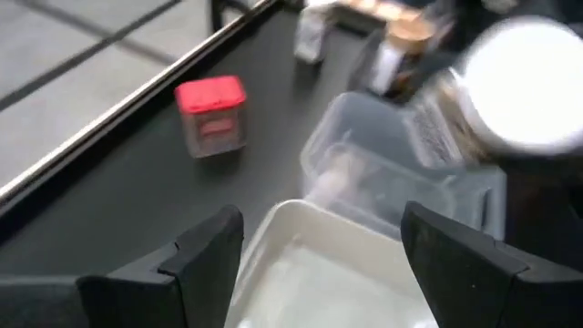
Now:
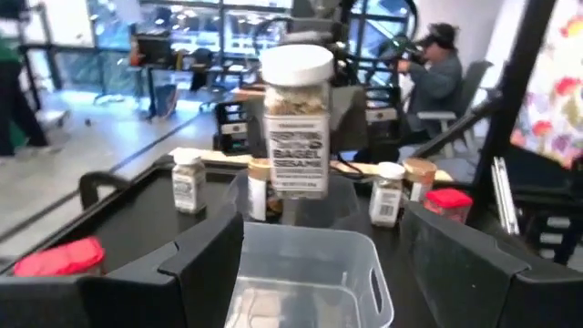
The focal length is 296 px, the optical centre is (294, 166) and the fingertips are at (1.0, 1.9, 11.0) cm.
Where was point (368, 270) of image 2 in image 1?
[484, 186]
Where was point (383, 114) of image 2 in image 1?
out of view
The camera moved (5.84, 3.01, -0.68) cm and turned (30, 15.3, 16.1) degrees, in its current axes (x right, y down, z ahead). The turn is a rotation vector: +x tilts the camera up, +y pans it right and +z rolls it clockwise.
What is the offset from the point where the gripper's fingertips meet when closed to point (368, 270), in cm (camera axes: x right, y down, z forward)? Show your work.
Same point in image 1: (484, 186)
Lens distortion: small
Without the rotation = (484, 186) rotated by (-30, -15.3, -16.1) degrees = (423, 300)
Shift in x = 423 - 368 = 55 px
Pixels from centre = 423 - 294 = 129 px
Depth = (focal length · move right - pixels from centre · move ahead) / shift = (296 · 5.84 - 129 · (-0.68)) / 55 = (1728.64 - (-87.72)) / 55 = 1816.36 / 55 = 33.0 cm
Right of the camera = (x - centre x) · depth / focal length = (368 - 294) · 33.0 / 296 = 8.2 cm
Down from the camera = (y - centre y) · depth / focal length = (270 - 166) · 33.0 / 296 = 11.6 cm
From the fingertips = (right, down, depth) - fingertips = (8.2, 11.6, 33.0) - (1.0, 1.9, 11.0) = (7.2, 9.7, 22.0) cm
Between the fingers? no
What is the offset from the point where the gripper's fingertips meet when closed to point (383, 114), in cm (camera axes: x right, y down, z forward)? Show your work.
Same point in image 1: out of view, so can't triangulate
Depth ≈ 28.8 cm
Right of the camera = (x - centre x) · depth / focal length = (383 - 294) · 28.8 / 296 = 8.7 cm
Down from the camera = (y - centre y) · depth / focal length = (114 - 166) · 28.8 / 296 = -5.1 cm
From the fingertips = (right, down, depth) - fingertips = (8.7, -5.1, 28.8) - (1.0, 1.9, 11.0) = (7.7, -7.0, 17.8) cm
Between the fingers? no
